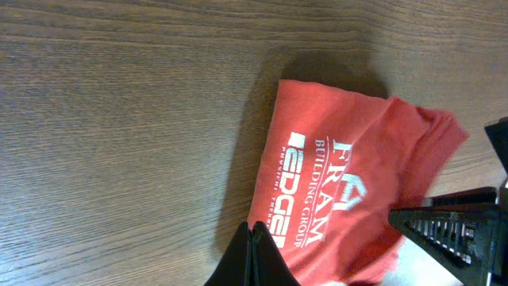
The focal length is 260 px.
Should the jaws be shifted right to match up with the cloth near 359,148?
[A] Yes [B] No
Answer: A
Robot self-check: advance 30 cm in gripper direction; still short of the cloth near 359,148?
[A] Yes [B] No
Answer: B
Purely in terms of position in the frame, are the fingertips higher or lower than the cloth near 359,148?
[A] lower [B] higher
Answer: A
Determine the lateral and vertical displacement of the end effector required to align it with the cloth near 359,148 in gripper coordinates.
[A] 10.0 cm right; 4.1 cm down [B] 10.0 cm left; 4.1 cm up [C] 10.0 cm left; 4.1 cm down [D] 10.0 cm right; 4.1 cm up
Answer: A
